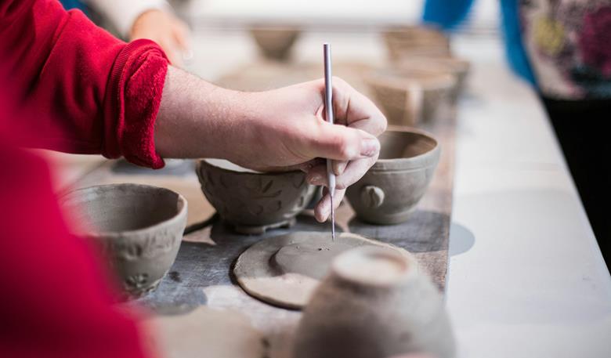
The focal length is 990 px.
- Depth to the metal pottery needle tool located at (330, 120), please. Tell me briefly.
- The depth is 75.4 cm.
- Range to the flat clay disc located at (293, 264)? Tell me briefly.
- Close to 74.8 cm.
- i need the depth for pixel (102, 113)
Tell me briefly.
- Somewhere near 77.4 cm.
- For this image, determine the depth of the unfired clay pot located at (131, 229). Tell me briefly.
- Roughly 74.6 cm from the viewpoint.
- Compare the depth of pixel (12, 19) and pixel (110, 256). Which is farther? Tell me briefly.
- The farther one is pixel (12, 19).
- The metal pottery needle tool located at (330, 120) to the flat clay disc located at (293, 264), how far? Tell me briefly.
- About 11.4 cm.
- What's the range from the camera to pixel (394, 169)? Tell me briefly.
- Pixel (394, 169) sits about 81.9 cm away.
